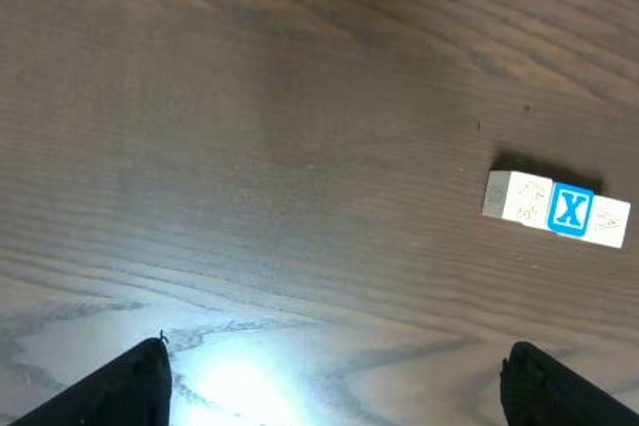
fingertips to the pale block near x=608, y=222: 26.9 centimeters.
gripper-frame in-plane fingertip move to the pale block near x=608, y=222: 17.6 centimeters to the right, 7.1 centimeters down.
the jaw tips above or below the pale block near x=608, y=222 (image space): Below.
